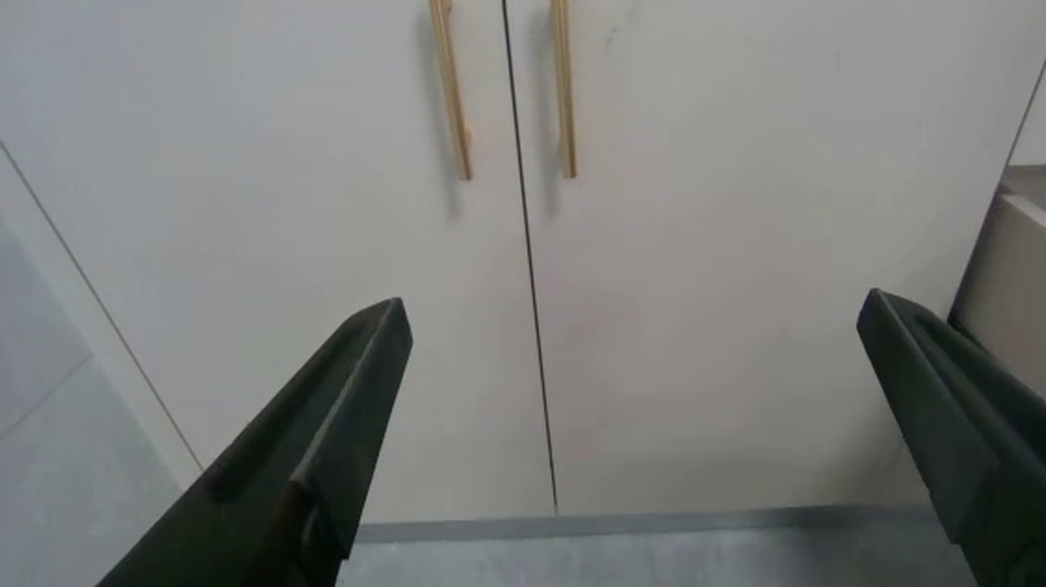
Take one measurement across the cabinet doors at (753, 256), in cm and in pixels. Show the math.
Physical size ≈ 39.9 cm
Opposite edges: (534, 256), (968, 256)
Size in the image = 968 - 534 = 434 px
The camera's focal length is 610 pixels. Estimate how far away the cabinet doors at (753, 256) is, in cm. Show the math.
Depth = focal length · physical size / size in the image = 610 · 39.9 / 434 = 56.1 cm
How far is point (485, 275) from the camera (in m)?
0.54
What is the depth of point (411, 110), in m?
0.45
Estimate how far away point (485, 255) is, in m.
0.53
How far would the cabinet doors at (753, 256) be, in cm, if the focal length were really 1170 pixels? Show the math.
Depth = focal length · physical size / size in the image = 1170 · 39.9 / 434 = 107.6 cm
